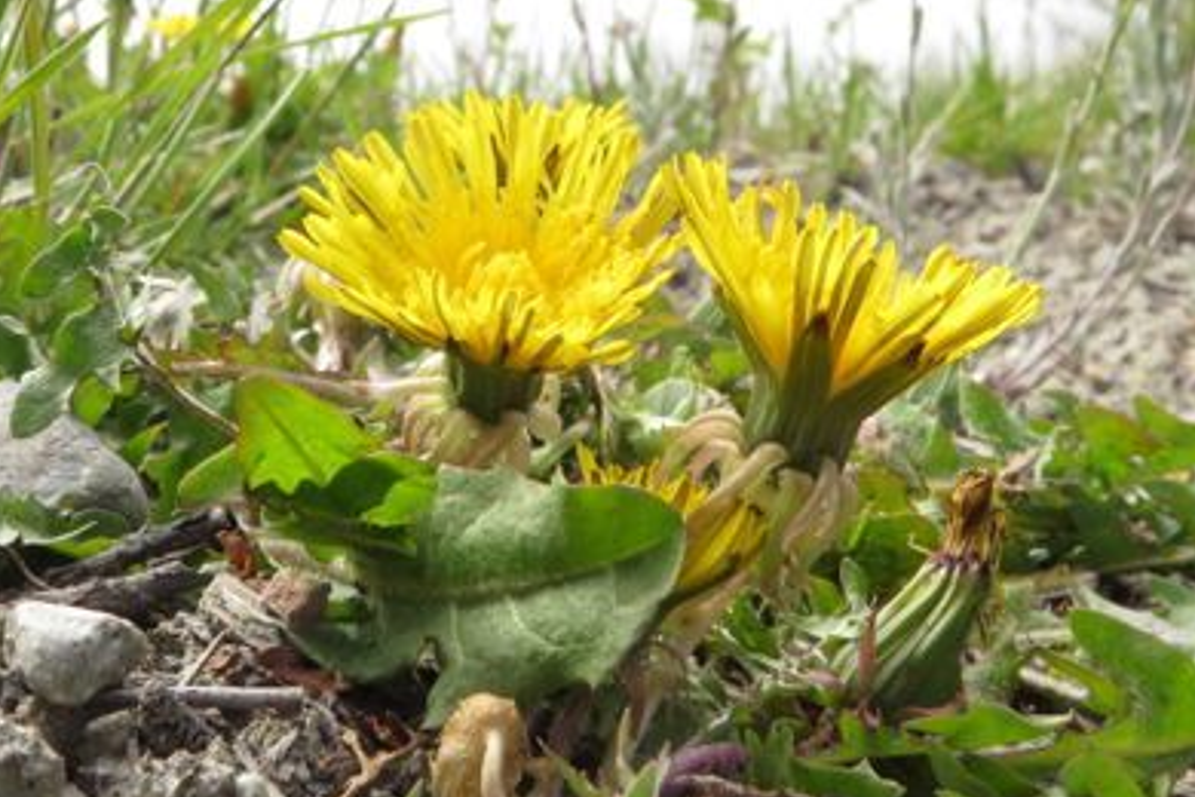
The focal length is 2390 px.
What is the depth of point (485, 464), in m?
0.267
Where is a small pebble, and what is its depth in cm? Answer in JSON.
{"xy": [72, 651], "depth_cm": 25.8}
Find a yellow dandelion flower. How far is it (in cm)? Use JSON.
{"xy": [491, 240], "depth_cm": 26.7}
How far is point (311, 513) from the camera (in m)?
0.267
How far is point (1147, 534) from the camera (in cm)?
34.9
